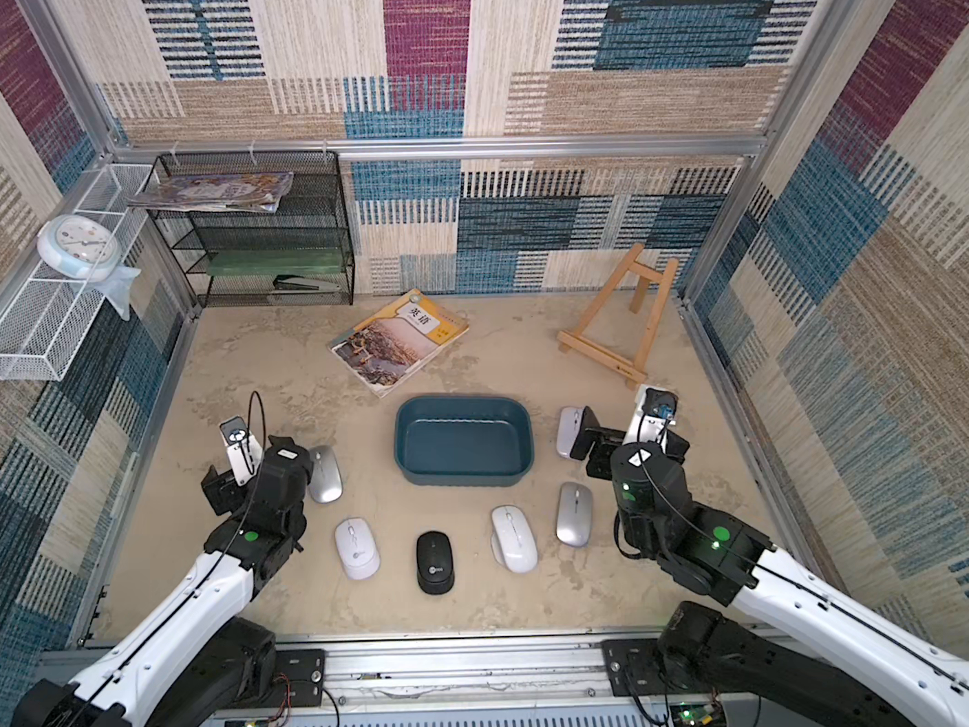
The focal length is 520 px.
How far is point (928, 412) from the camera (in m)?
0.68
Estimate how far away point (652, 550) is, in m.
0.58
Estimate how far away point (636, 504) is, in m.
0.56
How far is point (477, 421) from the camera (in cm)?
100.9
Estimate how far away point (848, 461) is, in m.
0.82
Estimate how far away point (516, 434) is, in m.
0.98
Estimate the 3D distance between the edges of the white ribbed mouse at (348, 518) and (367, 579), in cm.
10.0
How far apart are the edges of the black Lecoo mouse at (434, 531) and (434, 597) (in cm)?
9.7
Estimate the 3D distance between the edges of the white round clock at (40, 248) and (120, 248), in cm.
9.9
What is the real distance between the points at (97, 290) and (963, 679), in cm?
104.4
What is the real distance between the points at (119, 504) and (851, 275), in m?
1.29
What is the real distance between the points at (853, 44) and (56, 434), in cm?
135.4
